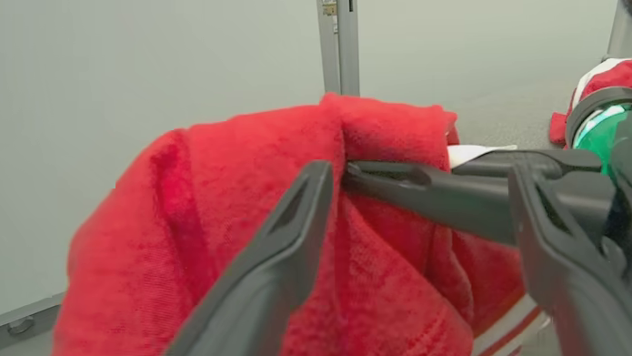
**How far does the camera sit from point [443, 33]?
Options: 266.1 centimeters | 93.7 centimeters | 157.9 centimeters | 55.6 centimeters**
93.7 centimeters

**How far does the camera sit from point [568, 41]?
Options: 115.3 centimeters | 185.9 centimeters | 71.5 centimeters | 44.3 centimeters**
115.3 centimeters

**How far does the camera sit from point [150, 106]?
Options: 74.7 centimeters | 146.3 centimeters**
74.7 centimeters

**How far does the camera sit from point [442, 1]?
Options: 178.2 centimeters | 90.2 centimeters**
90.2 centimeters

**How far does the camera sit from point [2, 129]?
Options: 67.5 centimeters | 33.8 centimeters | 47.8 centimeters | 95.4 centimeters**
67.5 centimeters

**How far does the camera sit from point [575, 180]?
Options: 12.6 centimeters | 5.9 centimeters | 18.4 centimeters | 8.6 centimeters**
12.6 centimeters

